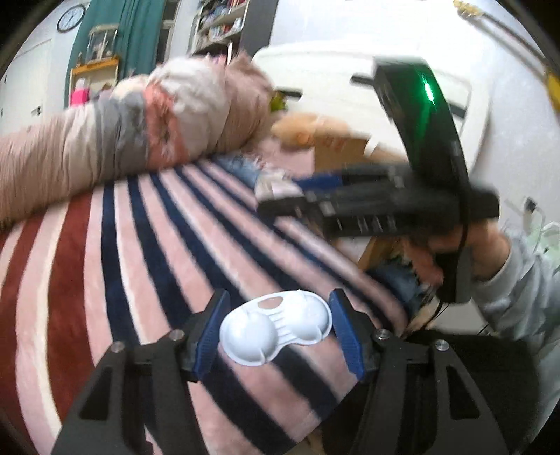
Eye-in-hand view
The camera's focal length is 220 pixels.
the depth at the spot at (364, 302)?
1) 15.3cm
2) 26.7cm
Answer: 2) 26.7cm
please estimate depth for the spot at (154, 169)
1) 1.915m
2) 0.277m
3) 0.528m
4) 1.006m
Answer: 3) 0.528m
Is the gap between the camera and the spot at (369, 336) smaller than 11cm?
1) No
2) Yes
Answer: 2) Yes
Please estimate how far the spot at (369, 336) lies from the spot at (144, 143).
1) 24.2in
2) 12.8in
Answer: 1) 24.2in
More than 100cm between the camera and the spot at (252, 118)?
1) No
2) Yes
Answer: 1) No
